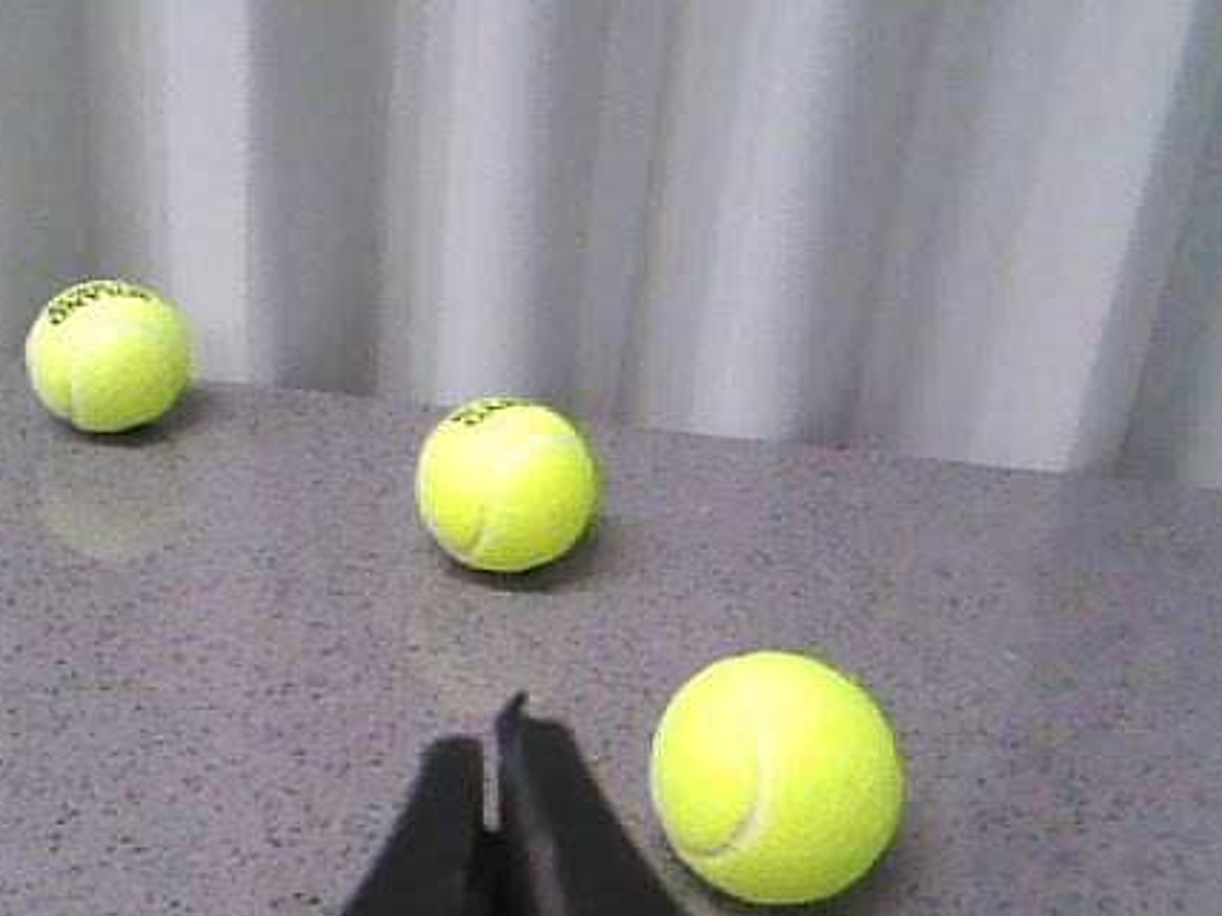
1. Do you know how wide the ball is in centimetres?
6.5 centimetres
